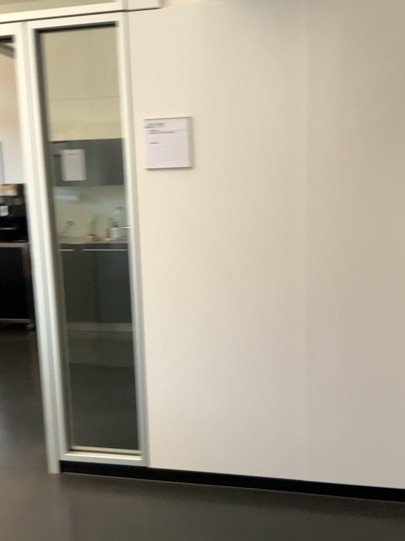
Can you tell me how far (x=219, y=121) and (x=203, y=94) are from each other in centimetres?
13

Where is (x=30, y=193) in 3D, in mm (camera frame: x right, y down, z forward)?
(-792, -356, 2663)

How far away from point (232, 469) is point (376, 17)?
2.04 meters

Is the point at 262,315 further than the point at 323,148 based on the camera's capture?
Yes

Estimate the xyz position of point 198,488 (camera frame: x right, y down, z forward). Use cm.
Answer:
(-2, 102, 266)

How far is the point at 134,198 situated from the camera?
2.55m

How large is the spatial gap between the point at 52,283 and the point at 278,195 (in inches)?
44.5

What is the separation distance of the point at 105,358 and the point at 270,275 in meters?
2.60

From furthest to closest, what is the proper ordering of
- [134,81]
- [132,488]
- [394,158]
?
[132,488]
[134,81]
[394,158]

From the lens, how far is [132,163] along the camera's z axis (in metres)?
2.53

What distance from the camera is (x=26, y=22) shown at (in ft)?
8.44

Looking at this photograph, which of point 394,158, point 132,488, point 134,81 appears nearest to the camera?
point 394,158

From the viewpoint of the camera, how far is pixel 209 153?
2.46m

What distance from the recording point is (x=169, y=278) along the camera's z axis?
2.58m

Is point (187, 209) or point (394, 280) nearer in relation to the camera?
point (394, 280)

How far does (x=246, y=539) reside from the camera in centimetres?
228

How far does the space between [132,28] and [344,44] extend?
893 mm

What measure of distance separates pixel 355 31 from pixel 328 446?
1754 mm

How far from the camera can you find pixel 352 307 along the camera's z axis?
2.42 m

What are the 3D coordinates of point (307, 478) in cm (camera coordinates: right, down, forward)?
(48, 95, 259)

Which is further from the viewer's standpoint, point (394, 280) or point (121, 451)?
point (121, 451)

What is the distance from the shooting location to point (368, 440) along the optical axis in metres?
2.49

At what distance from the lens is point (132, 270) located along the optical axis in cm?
263
